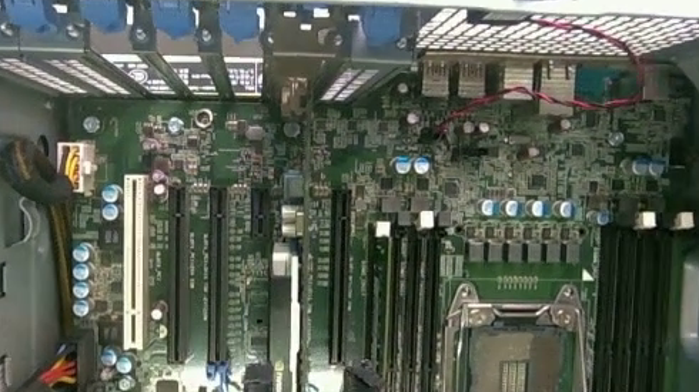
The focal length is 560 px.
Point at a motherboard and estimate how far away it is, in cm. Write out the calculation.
Position in the image: (407, 233)
Edges: (95, 331), (600, 273)
Apparent size = sqrt((600 - 95)**2 + (331 - 273)**2) = 508 px
True size ~ 26.5 cm
Depth = focal length * true size / apparent size = 560 * 26.5 / 508 = 29.2 cm
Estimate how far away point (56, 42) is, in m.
0.172
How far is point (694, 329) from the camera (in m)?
0.294
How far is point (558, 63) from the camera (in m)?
0.259
